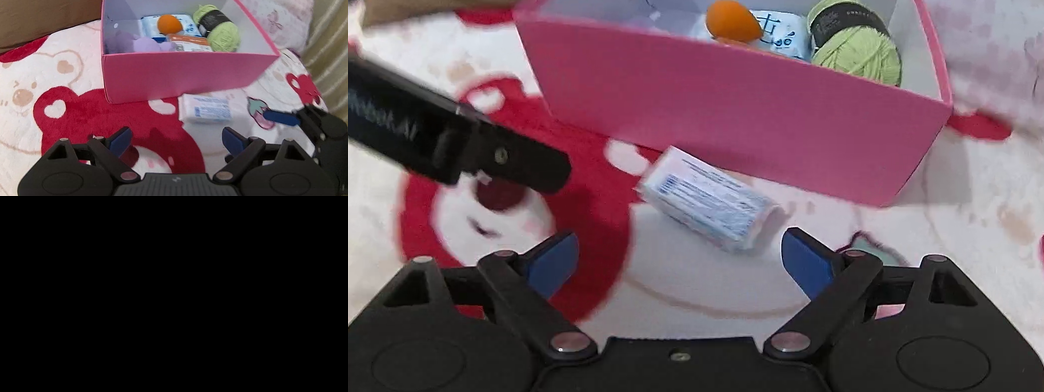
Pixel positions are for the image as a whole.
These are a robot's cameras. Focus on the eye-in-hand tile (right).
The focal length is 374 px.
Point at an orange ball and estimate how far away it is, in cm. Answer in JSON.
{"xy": [731, 22], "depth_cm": 31.8}
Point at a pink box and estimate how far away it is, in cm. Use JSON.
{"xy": [733, 109], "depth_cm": 22.5}
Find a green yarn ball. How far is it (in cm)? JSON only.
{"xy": [858, 44], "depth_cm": 26.2}
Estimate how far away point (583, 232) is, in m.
0.241
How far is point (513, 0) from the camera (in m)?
0.437
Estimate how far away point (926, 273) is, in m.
0.073
